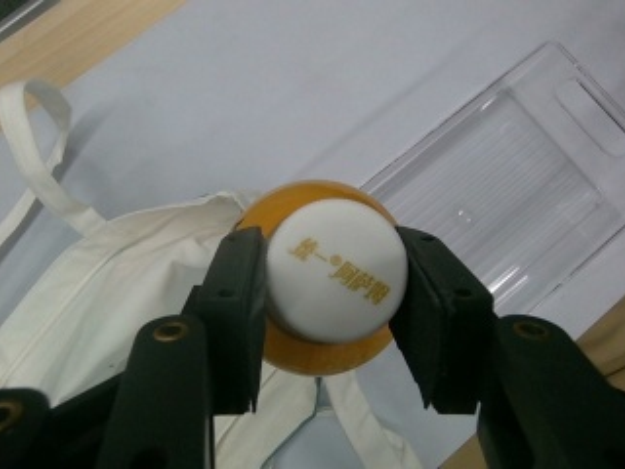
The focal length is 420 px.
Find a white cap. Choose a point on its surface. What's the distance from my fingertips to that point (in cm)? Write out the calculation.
Where the fingertips would meet: pixel (325, 259), depth ≈ 11.2 cm
White cap: pixel (336, 262), depth ≈ 9.0 cm
Forward = object depth − fingertip depth = 9.0 − 11.2 = -2.2 cm
Right of the fingertips ≈ 0.0 cm
Down from the fingertips ≈ -0.1 cm
Distance = √(forward² + right² + down²) = √((-2.2)² + 0.0² + (-0.1)²) = 2.2 cm
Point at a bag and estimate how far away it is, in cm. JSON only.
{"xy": [116, 284], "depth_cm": 32.1}
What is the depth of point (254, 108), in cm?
41.3
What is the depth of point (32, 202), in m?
0.39
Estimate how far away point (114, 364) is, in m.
0.30
